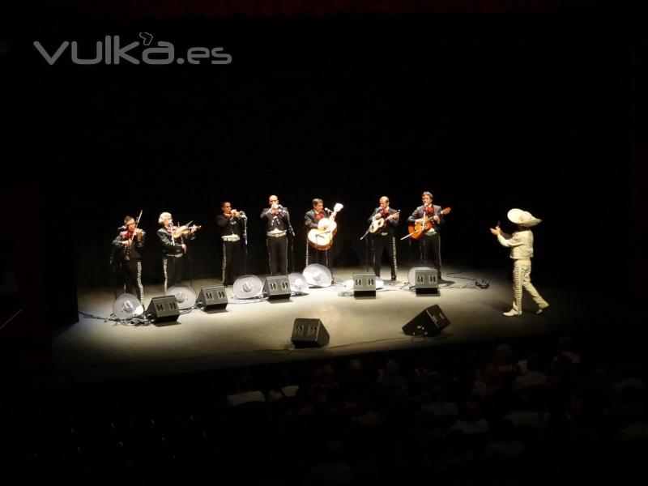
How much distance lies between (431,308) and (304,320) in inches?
72.4

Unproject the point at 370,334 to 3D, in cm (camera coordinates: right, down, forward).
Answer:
(68, 135, 1064)

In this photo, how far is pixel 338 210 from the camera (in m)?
14.0

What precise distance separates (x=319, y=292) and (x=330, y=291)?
26cm

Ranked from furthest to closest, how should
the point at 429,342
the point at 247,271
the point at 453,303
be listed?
the point at 247,271
the point at 453,303
the point at 429,342

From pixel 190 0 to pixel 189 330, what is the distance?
488cm

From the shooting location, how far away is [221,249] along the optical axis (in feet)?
50.9

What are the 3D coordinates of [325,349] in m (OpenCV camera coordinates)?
(0.02, 1.46, 9.93)

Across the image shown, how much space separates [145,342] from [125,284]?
2416mm

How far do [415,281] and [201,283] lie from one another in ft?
15.2

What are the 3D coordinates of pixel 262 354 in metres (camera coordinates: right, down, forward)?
(-0.83, 1.50, 9.78)

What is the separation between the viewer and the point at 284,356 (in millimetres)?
9625

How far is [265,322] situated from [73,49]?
16.2 feet

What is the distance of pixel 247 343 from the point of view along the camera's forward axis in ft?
33.8

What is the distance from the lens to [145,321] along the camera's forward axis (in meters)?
11.6

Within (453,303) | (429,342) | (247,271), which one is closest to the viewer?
(429,342)

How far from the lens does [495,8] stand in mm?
11188

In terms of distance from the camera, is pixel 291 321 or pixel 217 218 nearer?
pixel 291 321

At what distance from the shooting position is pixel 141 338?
10781mm

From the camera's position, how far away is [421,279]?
43.3 feet

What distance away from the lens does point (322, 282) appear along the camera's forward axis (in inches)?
558

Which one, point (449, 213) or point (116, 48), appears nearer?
point (116, 48)
